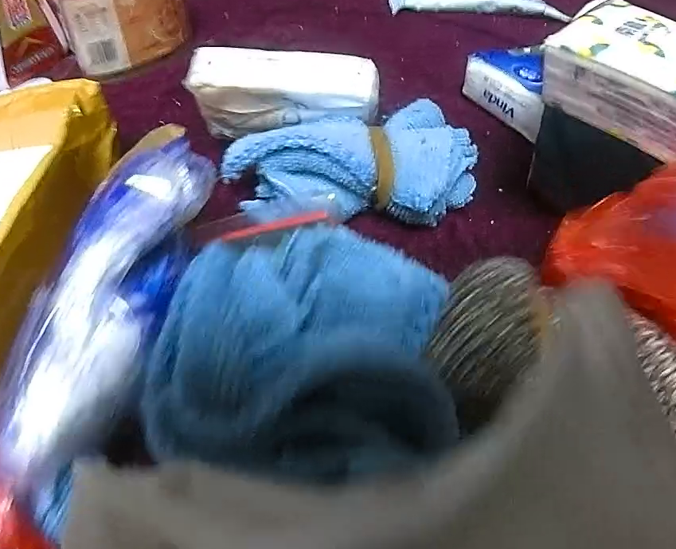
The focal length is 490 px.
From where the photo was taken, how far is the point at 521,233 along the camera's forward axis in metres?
0.158

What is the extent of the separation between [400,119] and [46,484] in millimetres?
140

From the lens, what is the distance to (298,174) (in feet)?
0.467

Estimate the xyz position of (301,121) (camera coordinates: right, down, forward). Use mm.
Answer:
(-12, -49, 150)

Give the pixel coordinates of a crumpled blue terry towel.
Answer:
(296, 352)

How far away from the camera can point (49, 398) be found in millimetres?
82

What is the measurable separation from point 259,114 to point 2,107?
13.1cm

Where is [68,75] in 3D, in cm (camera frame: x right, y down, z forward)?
(-18.7, -14.7, 28.6)

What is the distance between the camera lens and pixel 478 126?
0.665 feet

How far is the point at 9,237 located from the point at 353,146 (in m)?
0.106

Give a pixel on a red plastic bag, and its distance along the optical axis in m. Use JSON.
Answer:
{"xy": [670, 256], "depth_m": 0.079}

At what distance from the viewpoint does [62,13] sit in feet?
0.741

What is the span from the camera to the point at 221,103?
14.9cm

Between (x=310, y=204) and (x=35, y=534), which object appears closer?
(x=35, y=534)

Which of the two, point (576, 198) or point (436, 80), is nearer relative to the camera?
point (576, 198)

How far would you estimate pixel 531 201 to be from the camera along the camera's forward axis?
6.65 inches

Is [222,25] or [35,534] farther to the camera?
[222,25]

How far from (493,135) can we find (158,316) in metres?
0.162

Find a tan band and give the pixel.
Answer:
[383, 168]

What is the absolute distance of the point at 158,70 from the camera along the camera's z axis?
0.862 feet
